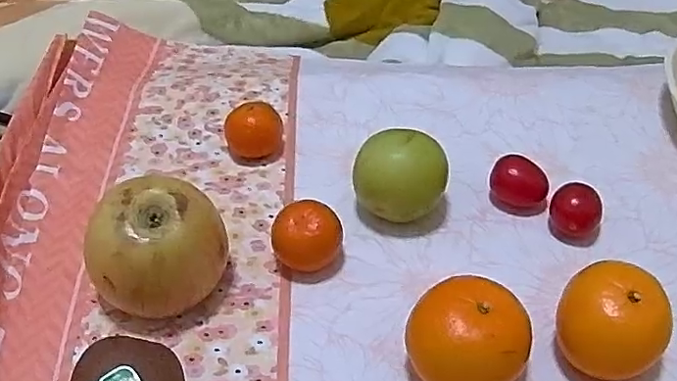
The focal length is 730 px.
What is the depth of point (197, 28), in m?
0.857
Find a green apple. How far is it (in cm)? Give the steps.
Position in the image: (402, 166)
Opposite edges: (352, 176), (447, 176)
Size in the image = 447 - 352 = 95 px
True size ≈ 5.1 cm
Depth = focal length · true size / size in the image = 730 · 5.1 / 95 = 39.2 cm
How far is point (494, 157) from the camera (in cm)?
44.4
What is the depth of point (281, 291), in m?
0.380
